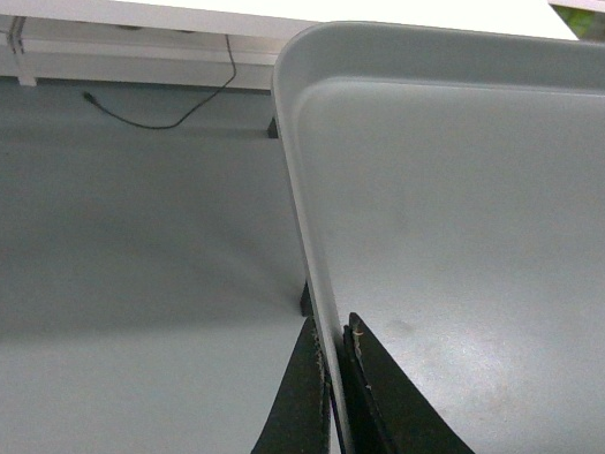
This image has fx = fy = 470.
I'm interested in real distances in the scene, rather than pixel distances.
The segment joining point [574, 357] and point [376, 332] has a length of 2.1 inches.
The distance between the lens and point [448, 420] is 3.8 inches.
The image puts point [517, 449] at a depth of 4.0 inches.
